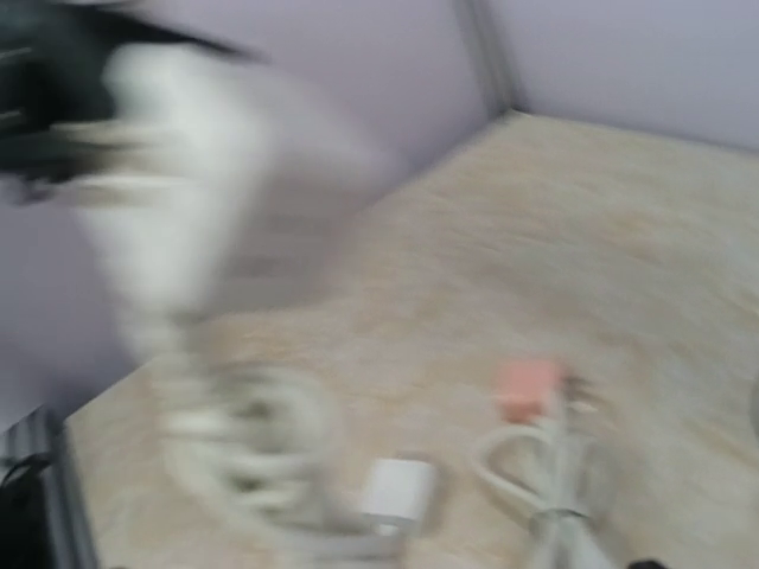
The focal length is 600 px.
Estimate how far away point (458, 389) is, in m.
0.452
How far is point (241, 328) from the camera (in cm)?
62.9
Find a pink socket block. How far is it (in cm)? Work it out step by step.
Pixel: (528, 382)
Edge pixels: (498, 391), (552, 391)
Size in pixels = 552 − 498 = 54 px
True size ≈ 3.6 cm
Depth = focal length × true size / size in pixels = 600 × 3.6 / 54 = 40.0 cm
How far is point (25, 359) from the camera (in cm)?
61.4
